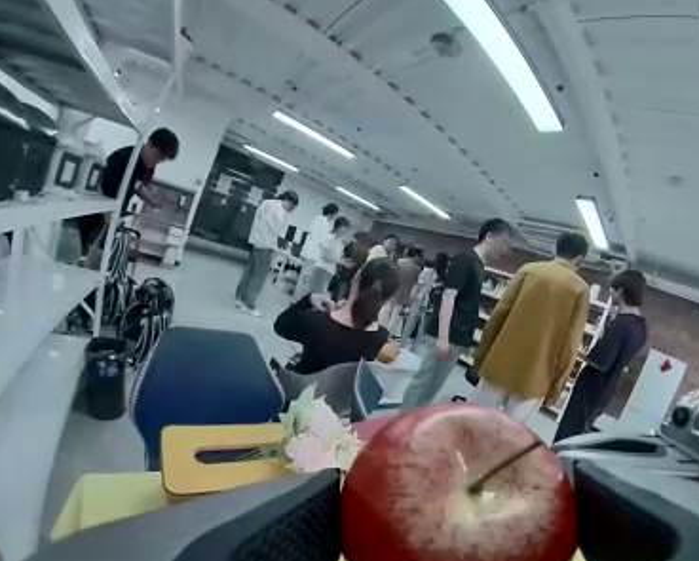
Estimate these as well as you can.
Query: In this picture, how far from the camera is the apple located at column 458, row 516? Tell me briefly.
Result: It's roughly 0.2 ft from the lens.
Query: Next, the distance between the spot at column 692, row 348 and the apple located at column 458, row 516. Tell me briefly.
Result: That's roughly 16.5 ft.
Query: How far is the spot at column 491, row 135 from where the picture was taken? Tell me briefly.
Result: 9.0 ft, roughly.
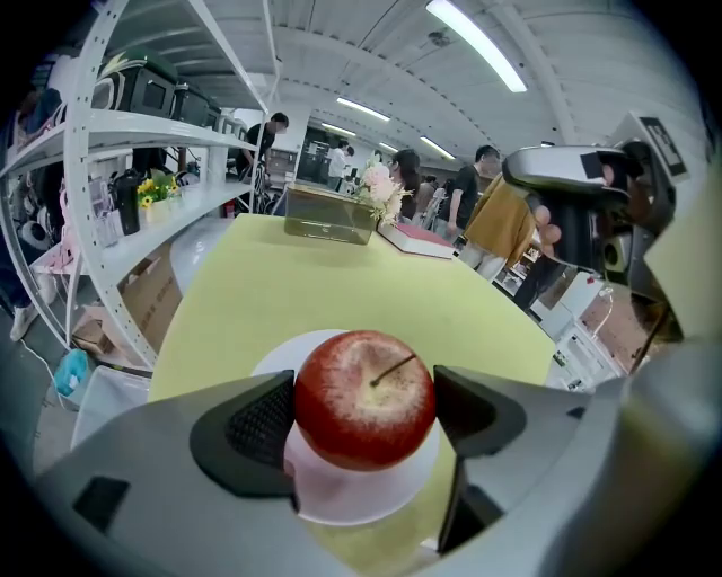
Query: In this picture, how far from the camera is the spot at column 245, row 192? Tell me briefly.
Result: It's roughly 4.3 ft from the lens.
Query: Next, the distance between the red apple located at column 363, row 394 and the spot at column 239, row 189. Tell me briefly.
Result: That's roughly 6.0 ft.
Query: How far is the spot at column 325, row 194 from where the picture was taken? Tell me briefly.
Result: 1.1 ft, roughly.
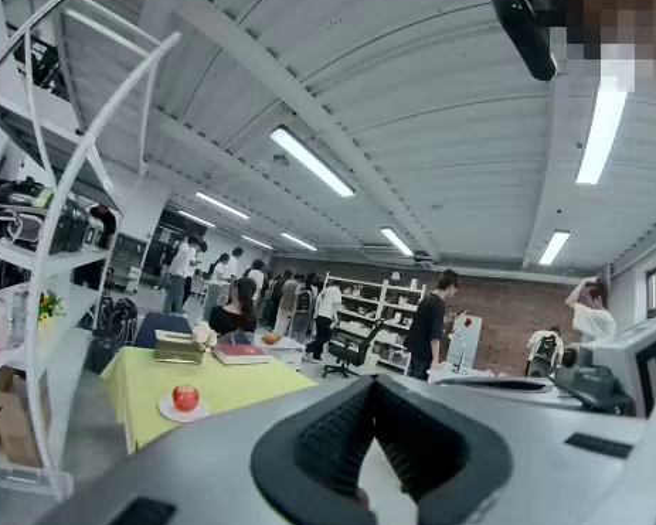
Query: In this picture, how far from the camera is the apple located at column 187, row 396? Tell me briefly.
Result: It's roughly 1.7 ft from the lens.
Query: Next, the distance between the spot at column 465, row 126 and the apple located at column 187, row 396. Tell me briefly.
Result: That's roughly 8.2 ft.
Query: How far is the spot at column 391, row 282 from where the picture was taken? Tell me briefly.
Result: 16.8 ft, roughly.
